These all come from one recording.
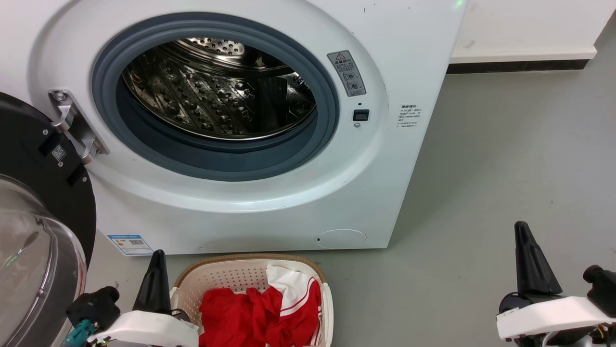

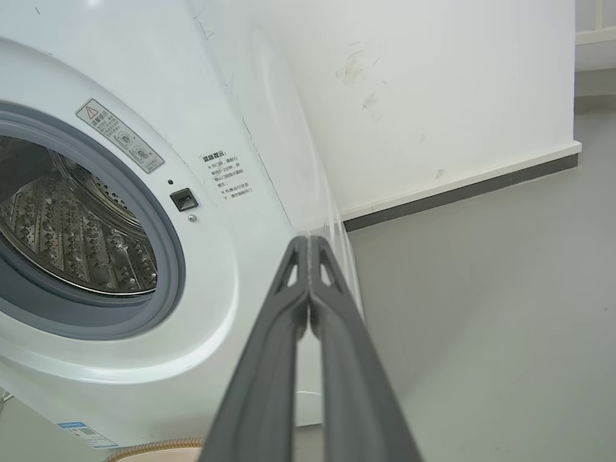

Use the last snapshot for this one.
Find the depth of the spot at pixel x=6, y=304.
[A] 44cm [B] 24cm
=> [A] 44cm
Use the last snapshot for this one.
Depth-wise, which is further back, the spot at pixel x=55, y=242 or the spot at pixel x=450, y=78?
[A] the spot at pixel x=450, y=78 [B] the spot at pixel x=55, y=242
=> [A] the spot at pixel x=450, y=78
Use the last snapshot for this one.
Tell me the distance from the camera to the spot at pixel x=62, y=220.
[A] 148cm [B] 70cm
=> [B] 70cm
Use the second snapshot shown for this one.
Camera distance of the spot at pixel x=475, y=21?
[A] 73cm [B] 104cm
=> [A] 73cm
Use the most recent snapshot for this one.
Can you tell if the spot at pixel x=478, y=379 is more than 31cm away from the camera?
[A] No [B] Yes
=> [B] Yes
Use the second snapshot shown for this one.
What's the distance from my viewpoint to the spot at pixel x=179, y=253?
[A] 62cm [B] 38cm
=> [B] 38cm
